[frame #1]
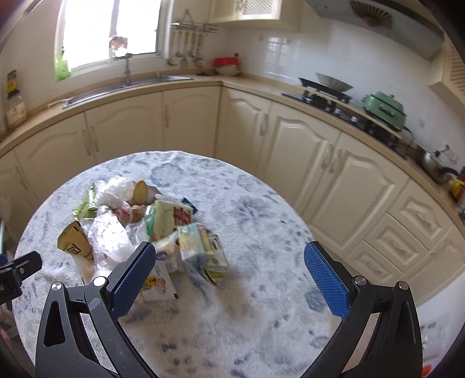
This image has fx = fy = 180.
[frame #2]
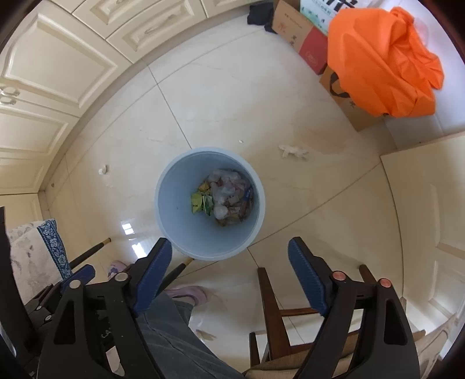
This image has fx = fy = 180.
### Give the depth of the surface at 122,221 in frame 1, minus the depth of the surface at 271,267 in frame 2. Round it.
-15 in

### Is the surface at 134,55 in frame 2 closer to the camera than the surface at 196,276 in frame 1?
no

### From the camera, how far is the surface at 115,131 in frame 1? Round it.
28 in

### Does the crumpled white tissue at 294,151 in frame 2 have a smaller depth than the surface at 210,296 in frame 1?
no

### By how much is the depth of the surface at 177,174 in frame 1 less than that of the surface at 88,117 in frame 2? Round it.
13 in

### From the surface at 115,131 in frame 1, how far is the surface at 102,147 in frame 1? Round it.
4 in

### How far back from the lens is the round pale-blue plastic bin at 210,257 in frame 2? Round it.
14 in

